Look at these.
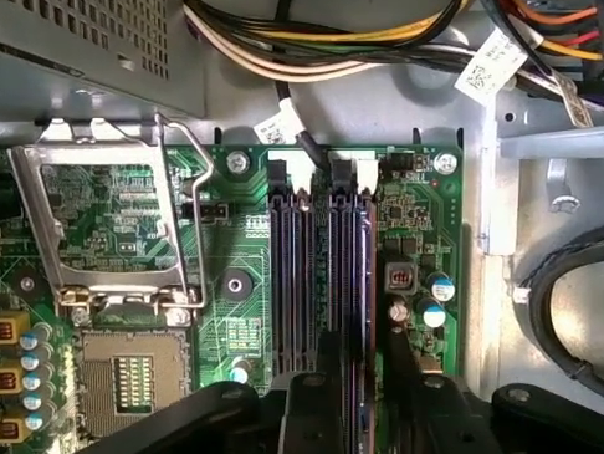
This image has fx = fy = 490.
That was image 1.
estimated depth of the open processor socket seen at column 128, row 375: 0.182 meters.
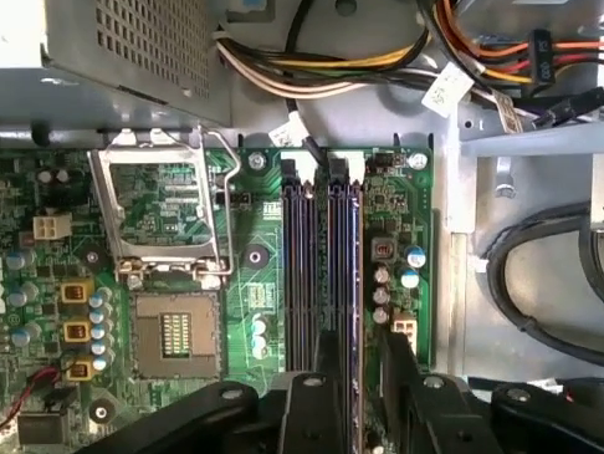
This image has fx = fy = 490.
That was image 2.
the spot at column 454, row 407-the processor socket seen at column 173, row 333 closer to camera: The spot at column 454, row 407.
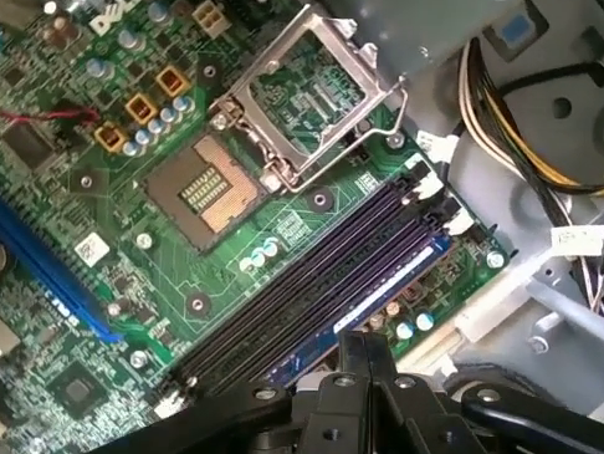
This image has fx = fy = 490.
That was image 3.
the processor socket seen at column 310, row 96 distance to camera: 0.216 meters.
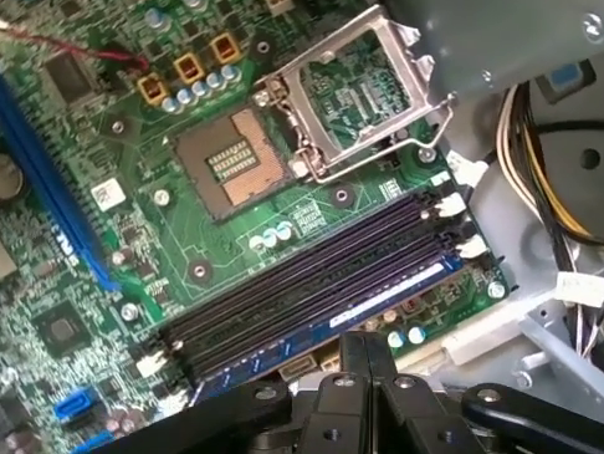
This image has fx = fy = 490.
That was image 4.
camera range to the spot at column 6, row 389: 0.242 meters.
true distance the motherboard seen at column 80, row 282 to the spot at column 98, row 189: 0.045 meters.
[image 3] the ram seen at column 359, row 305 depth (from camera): 0.206 meters.
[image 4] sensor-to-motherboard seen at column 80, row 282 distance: 0.235 meters.
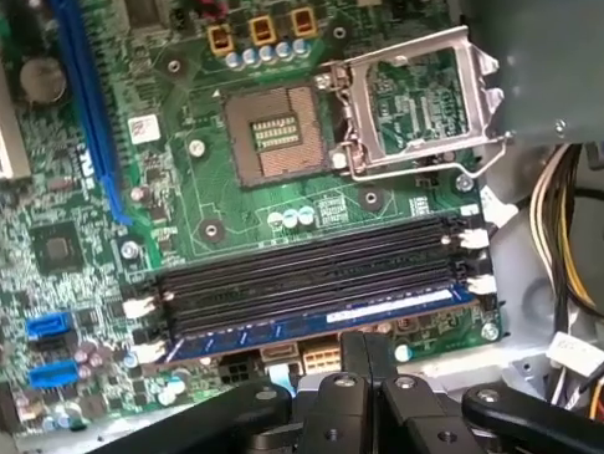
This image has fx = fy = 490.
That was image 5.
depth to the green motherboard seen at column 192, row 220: 0.228 meters.
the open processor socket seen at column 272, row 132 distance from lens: 0.220 meters.
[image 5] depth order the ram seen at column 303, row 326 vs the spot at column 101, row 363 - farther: The spot at column 101, row 363.
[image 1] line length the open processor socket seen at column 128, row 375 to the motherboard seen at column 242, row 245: 0.064 meters.
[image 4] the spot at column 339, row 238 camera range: 0.221 meters.
